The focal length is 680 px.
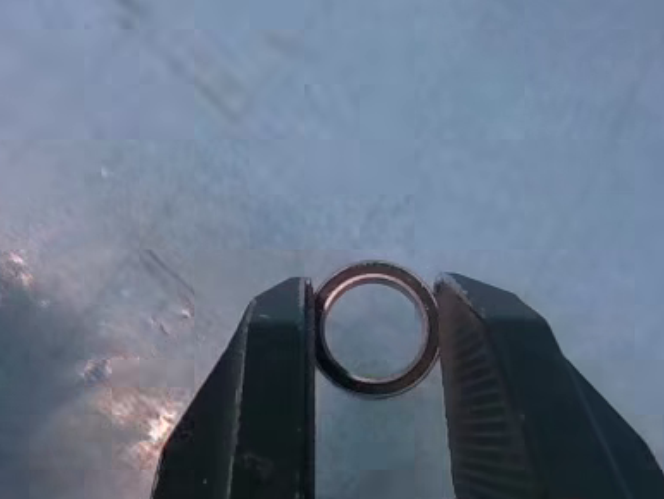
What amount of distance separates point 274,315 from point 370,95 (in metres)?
0.089

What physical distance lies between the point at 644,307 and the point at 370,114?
0.073m

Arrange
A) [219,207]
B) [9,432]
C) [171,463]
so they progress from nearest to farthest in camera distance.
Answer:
[171,463]
[9,432]
[219,207]

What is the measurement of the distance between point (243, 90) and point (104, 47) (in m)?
0.036

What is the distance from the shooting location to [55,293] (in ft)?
0.450

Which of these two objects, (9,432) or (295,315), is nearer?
(295,315)

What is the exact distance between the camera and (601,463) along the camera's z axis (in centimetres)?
6.7

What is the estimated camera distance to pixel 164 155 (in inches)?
5.94

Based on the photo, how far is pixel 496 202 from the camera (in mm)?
154

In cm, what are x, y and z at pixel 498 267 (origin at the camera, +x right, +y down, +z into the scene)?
(3.5, 0.4, 14.8)

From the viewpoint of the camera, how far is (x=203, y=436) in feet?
0.239

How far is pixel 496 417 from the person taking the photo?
0.248 feet

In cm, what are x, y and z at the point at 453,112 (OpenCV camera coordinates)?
(2.9, -3.2, 16.1)

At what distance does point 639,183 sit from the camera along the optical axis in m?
0.158

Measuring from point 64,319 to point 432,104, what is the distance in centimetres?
9.5

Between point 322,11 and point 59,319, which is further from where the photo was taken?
point 322,11

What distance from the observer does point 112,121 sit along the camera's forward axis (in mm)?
153
